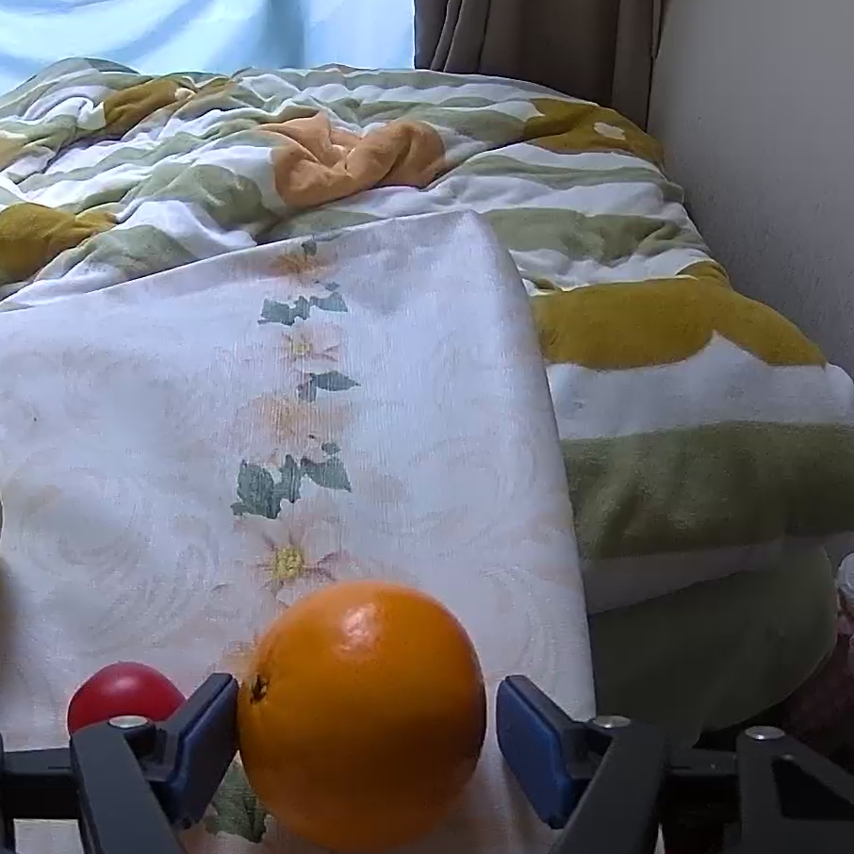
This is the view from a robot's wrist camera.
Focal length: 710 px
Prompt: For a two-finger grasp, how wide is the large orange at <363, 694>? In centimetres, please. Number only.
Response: 4.4

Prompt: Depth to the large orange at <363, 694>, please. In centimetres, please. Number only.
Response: 11.2

